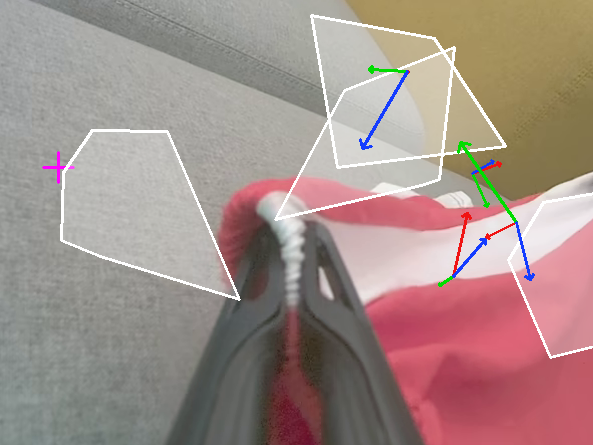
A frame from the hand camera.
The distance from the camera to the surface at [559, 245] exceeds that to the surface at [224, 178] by 0.041 meters.
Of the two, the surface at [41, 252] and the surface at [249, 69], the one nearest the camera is the surface at [41, 252].
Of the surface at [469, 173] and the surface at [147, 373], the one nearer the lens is the surface at [147, 373].
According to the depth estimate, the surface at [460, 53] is 0.727 meters from the camera.
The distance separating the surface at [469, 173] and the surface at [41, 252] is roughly 0.665 meters.
